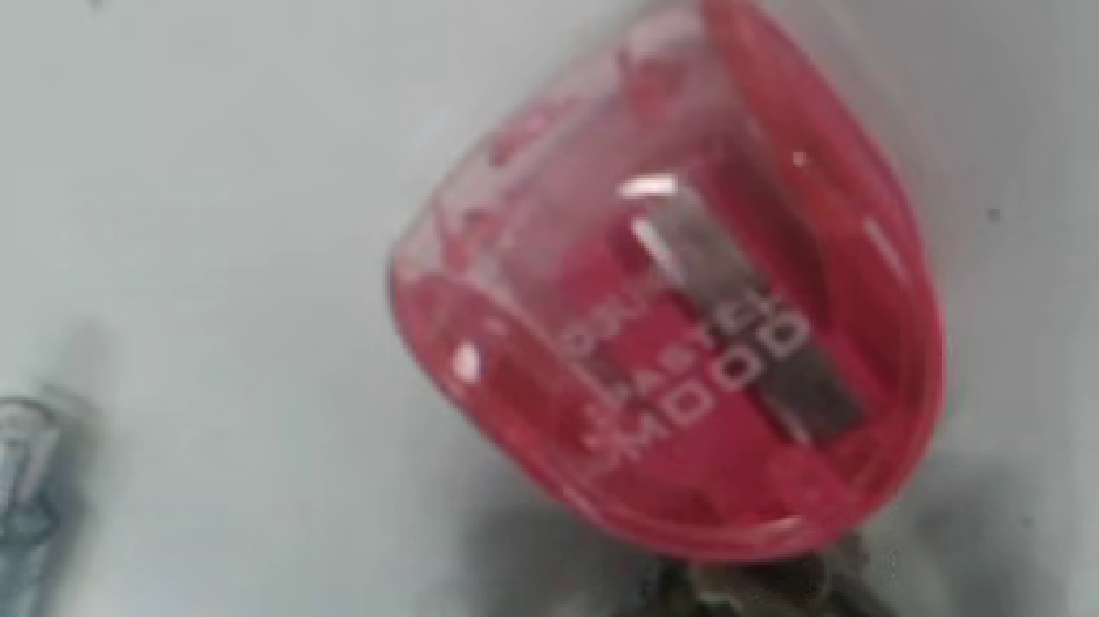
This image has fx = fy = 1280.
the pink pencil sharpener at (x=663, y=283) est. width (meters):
0.04
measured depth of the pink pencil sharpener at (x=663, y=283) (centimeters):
9
